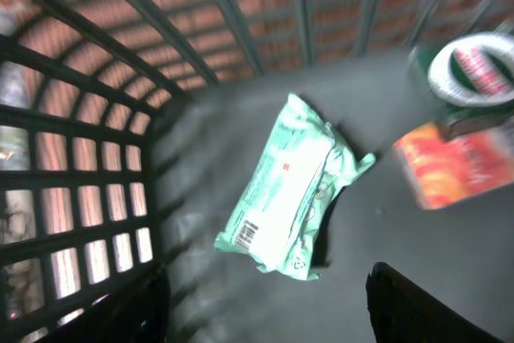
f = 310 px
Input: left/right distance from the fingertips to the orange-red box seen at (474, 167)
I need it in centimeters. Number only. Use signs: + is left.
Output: -13.2
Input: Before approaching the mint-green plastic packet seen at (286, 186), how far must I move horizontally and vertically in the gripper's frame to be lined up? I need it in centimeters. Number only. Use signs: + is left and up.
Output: -1.5, -3.0
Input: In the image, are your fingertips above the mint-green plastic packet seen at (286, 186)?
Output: no
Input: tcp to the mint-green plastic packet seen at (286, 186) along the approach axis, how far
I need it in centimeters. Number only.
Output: 11.6
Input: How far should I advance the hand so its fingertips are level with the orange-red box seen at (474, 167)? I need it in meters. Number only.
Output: 0.104
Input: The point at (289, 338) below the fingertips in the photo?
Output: yes
